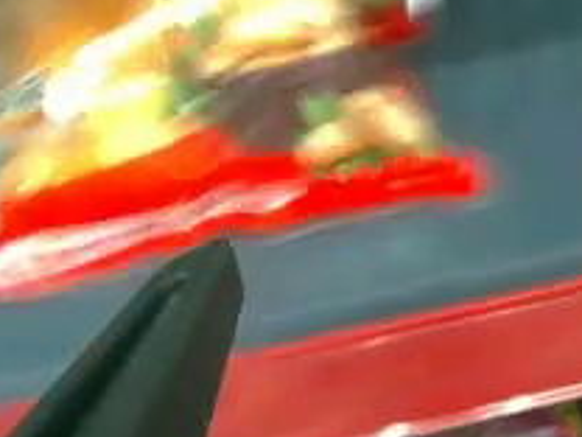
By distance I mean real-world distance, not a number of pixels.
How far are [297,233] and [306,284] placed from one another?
27 mm

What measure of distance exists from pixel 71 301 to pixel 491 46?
0.20 m

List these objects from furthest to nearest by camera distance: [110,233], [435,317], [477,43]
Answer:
1. [477,43]
2. [110,233]
3. [435,317]

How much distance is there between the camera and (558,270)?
0.28m

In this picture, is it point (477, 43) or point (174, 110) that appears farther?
point (477, 43)

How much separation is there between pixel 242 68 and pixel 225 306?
7.83 inches

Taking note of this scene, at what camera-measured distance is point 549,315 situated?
0.28m

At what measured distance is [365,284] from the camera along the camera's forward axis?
29.8 cm

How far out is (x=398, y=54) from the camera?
41.3 centimetres

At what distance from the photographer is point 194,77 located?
321mm

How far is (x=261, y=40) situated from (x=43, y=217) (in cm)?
9.6

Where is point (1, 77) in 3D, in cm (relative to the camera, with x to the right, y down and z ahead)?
(-9.3, -4.6, 35.0)

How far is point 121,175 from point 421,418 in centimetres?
12.9

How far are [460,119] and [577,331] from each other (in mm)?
114

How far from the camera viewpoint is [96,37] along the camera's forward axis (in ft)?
1.09

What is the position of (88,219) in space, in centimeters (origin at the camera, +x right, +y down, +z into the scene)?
(-6.5, 0.2, 33.8)

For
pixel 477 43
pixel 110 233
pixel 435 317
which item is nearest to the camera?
pixel 435 317

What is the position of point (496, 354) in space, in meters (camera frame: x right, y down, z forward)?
(0.064, 0.043, 0.282)

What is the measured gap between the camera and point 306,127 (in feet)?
1.05

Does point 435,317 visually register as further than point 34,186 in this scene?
No

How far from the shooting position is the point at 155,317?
0.12 metres

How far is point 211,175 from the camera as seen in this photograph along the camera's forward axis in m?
0.33
